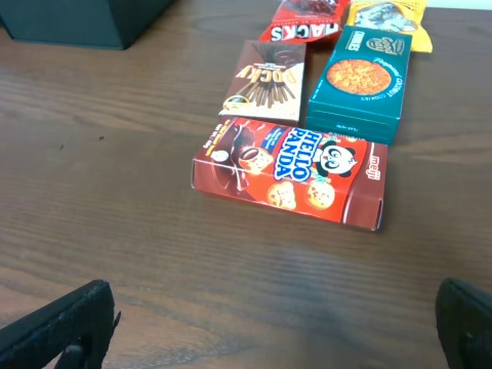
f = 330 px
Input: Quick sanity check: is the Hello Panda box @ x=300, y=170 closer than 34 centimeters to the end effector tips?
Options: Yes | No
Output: Yes
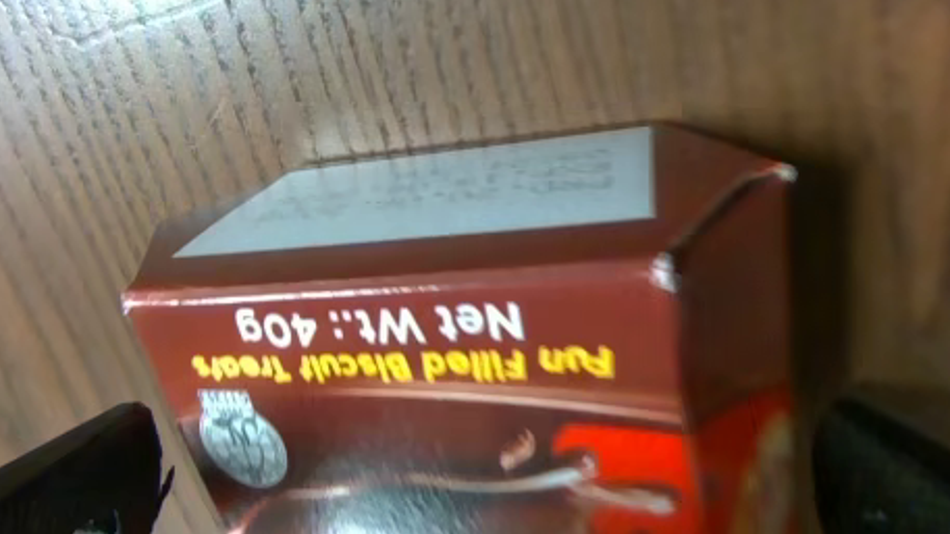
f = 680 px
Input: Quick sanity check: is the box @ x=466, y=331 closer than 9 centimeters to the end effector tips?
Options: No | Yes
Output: Yes
